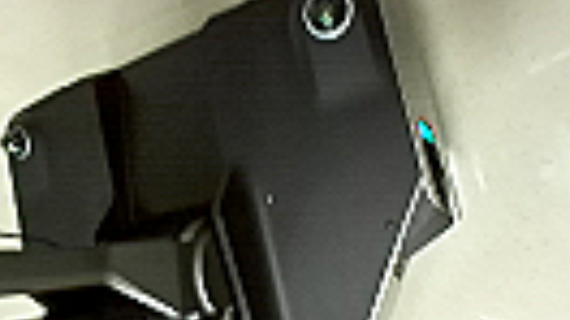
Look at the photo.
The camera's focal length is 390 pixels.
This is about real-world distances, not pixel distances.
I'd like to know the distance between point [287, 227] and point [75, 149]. Approx. 364 millimetres
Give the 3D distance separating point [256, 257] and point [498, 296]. Approx. 461 millimetres
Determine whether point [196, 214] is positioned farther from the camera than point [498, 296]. No
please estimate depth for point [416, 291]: Approx. 700 millimetres
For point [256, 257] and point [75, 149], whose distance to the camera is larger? Point [75, 149]
